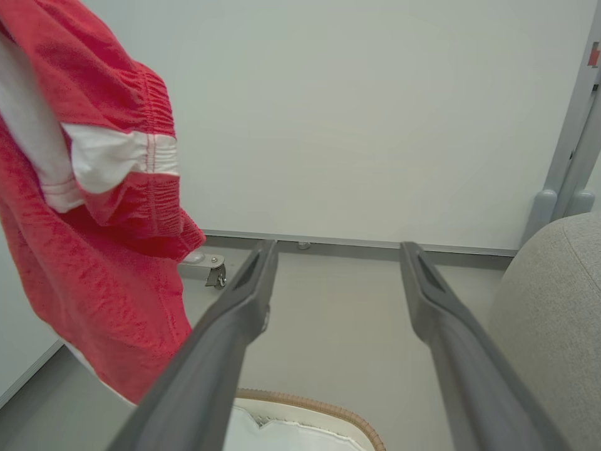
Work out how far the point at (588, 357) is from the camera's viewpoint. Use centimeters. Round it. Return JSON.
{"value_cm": 23}

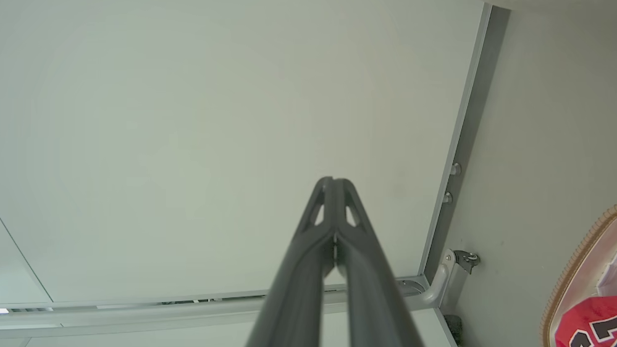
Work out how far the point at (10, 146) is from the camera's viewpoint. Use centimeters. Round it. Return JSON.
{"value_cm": 66}

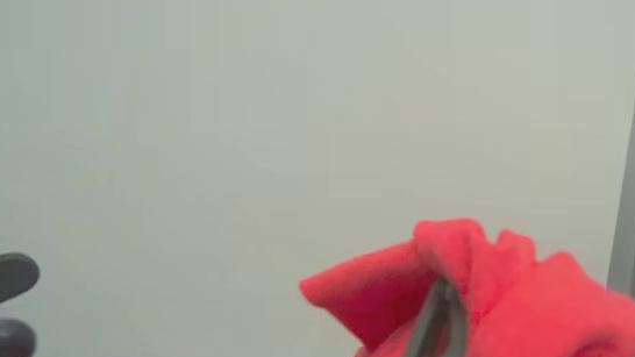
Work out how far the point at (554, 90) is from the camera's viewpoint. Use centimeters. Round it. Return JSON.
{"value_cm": 61}

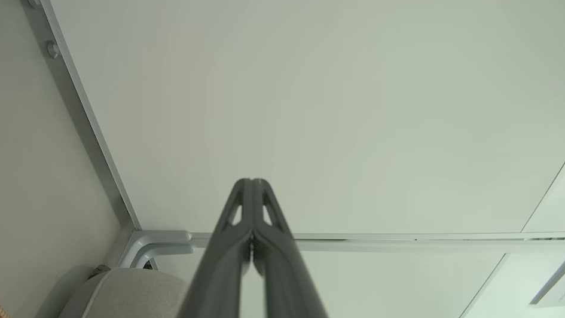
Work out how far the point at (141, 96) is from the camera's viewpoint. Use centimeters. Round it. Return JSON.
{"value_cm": 60}

